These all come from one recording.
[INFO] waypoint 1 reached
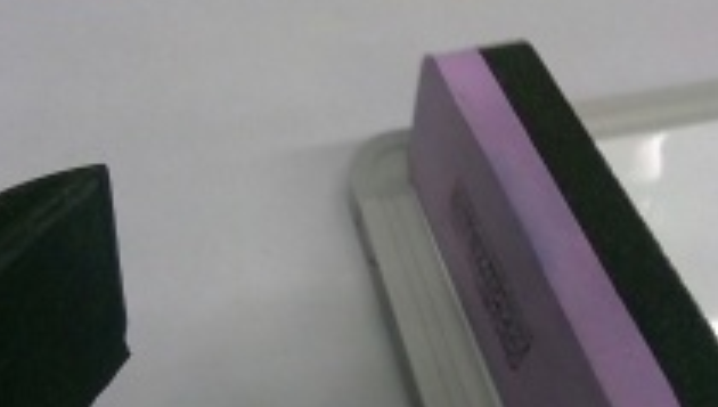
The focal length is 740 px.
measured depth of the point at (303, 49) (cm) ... 27.4
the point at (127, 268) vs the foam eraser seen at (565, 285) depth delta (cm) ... 7.2
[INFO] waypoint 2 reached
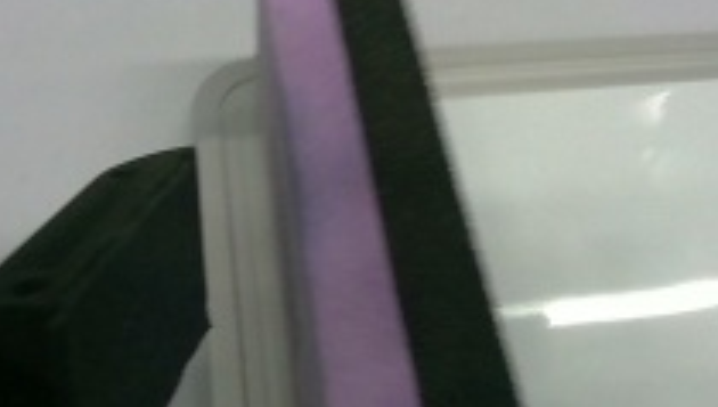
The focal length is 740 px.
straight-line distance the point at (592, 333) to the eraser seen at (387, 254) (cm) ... 7.6
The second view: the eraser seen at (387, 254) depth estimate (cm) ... 11.3
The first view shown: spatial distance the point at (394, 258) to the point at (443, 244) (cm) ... 1.4
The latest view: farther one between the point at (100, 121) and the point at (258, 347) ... point at (100, 121)
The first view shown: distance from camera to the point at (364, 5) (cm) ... 29.1
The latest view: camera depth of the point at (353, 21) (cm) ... 13.8
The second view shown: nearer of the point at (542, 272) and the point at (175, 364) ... point at (175, 364)
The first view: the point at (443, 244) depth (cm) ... 20.3
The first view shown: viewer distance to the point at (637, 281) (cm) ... 14.2
